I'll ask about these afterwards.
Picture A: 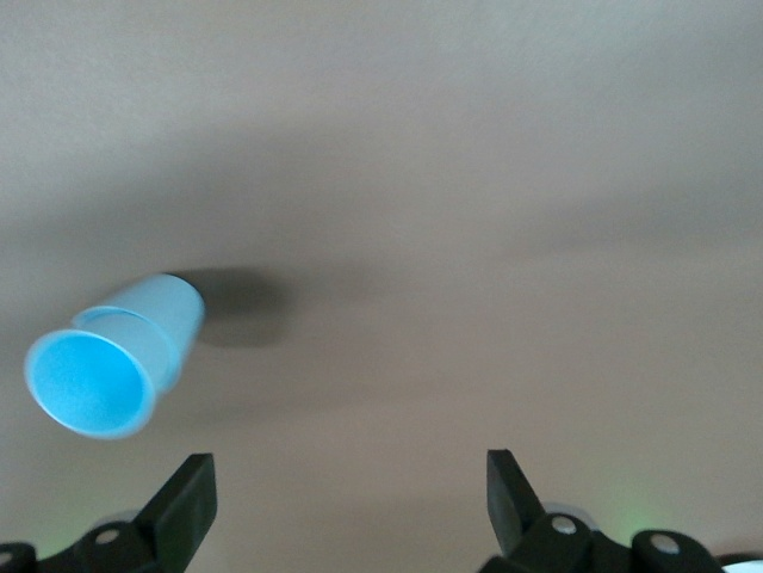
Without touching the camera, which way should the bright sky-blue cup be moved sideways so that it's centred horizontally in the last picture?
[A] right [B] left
A
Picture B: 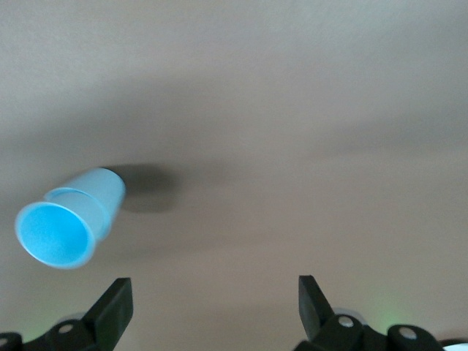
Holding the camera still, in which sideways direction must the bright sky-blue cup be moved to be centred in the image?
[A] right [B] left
A
